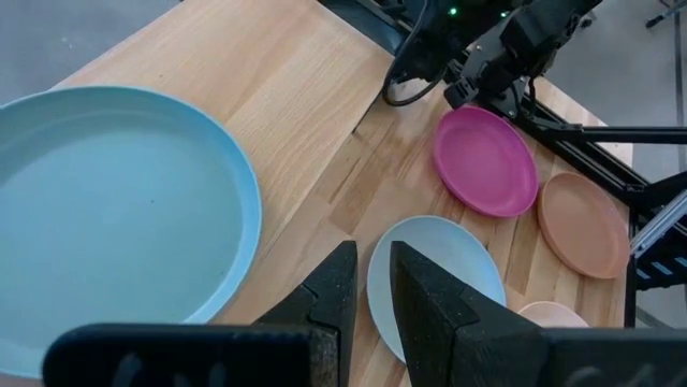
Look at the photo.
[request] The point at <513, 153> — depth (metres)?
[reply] Approximately 0.602 m.
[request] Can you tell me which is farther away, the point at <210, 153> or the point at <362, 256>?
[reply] The point at <362, 256>.
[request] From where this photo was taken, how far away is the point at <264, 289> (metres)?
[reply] Approximately 0.388 m.
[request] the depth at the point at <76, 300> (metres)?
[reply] Approximately 0.206 m.
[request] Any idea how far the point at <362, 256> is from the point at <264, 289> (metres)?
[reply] Approximately 0.128 m.
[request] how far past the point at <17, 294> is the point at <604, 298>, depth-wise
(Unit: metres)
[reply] Approximately 0.356 m.
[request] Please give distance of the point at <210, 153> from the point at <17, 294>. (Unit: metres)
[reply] Approximately 0.142 m.
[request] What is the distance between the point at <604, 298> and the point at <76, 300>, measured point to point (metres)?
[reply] Approximately 0.683 m.
